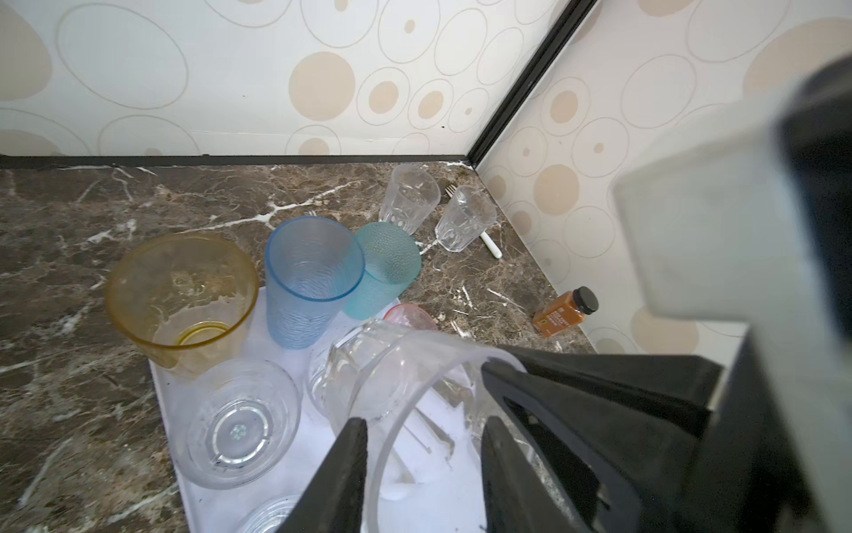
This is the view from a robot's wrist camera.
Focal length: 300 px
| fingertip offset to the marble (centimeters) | 26.5 left, 15.4 down, 8.6 forward |
